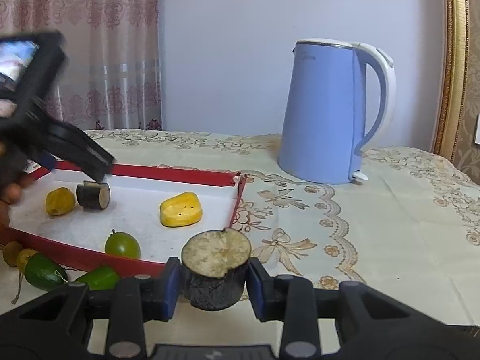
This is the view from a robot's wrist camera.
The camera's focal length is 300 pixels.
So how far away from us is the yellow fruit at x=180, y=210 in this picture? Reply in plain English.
The distance from the camera to the yellow fruit at x=180, y=210 is 33.9 centimetres.
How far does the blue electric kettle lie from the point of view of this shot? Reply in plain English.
From the viewpoint of this photo, the blue electric kettle is 44.7 centimetres away.
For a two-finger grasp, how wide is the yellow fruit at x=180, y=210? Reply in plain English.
A grasp on the yellow fruit at x=180, y=210 requires a jaw opening of about 4.8 centimetres.
